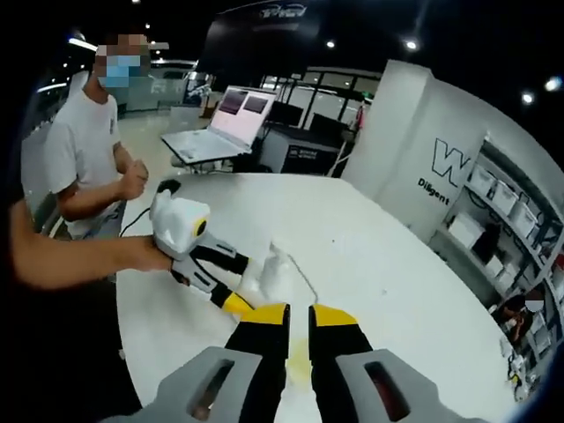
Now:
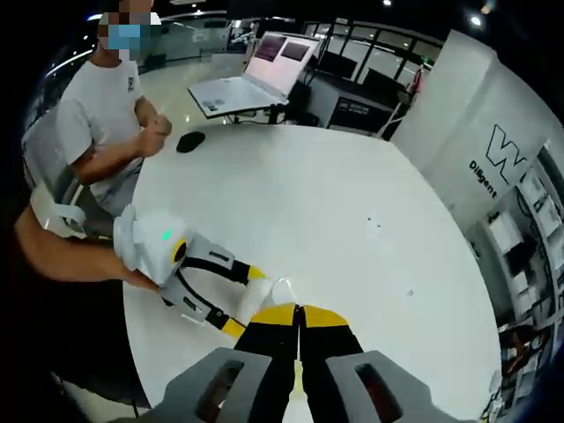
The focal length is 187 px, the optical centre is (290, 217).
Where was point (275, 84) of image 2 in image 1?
[238, 135]
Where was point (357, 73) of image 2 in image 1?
[303, 120]
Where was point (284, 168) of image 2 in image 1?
[253, 208]
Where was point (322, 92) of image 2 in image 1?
[273, 143]
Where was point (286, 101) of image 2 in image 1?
[250, 150]
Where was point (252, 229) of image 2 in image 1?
hidden
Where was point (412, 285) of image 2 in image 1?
[385, 286]
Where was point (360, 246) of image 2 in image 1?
[331, 260]
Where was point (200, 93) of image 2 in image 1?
[175, 143]
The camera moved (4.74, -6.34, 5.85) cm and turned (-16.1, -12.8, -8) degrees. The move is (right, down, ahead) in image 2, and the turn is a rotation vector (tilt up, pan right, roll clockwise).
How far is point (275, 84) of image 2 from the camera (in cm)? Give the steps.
In image 1: (238, 135)
Lens distortion: too large to triangulate
Depth ≈ 49.6 cm
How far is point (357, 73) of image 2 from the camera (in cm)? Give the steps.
In image 1: (303, 120)
Lens distortion: too large to triangulate
Depth ≈ 300.5 cm
